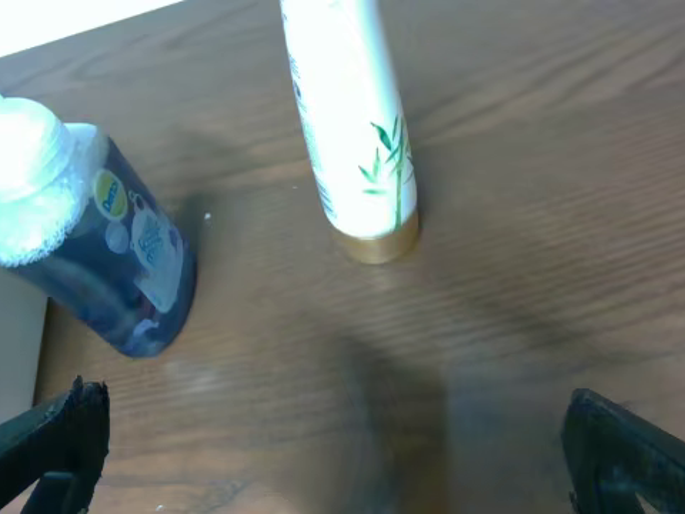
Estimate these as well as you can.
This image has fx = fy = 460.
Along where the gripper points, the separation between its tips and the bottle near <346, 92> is 11.0 centimetres.
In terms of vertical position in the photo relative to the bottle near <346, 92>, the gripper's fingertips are further down.
